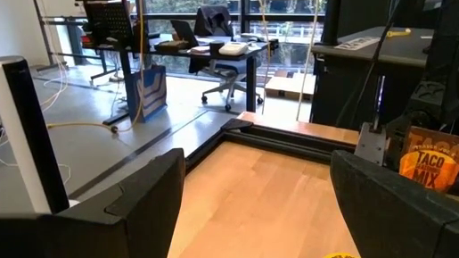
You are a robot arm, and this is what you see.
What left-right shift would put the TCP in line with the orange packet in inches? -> 12.1 inches right
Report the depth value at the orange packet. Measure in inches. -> 17.1 inches
